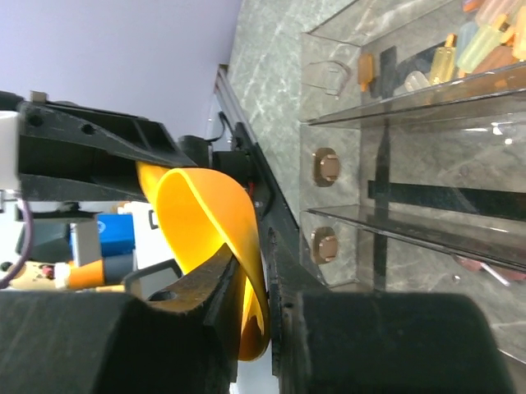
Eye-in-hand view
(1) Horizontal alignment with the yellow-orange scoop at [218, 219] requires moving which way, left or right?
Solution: Left
